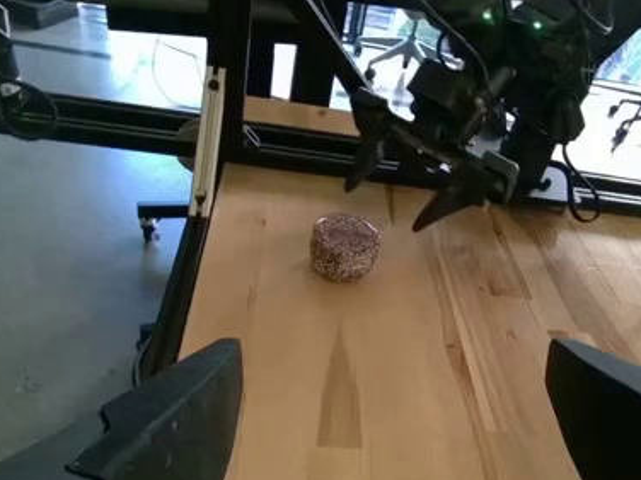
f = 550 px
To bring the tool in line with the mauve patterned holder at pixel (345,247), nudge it left.
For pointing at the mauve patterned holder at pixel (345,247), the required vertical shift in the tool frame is down.
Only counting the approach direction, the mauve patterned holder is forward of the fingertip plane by 36.3cm.
